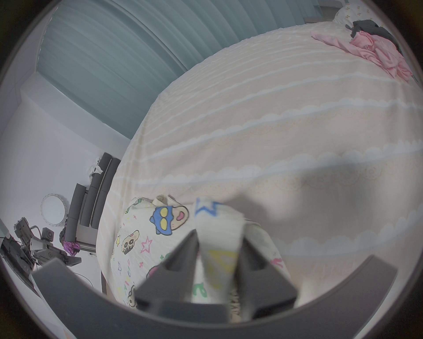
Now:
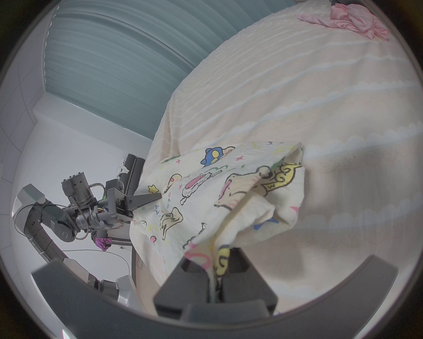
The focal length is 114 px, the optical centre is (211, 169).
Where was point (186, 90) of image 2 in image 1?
[173, 94]
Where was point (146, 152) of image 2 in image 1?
[124, 152]
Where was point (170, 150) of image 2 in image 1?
[141, 167]
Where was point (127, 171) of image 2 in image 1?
[100, 171]
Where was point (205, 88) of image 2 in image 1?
[192, 95]
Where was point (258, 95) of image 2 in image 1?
[266, 121]
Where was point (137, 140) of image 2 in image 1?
[116, 138]
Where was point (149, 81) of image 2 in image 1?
[137, 77]
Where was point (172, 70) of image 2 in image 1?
[163, 70]
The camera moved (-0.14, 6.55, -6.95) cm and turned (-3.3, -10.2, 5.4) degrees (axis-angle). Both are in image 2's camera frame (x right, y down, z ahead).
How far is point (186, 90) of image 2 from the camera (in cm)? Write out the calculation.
In image 1: (173, 94)
Lens distortion: too large to triangulate
Depth by eye ≈ 65.6 cm
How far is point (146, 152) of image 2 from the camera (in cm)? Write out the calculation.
In image 1: (124, 152)
Lens distortion: too large to triangulate
Depth by eye ≈ 203.6 cm
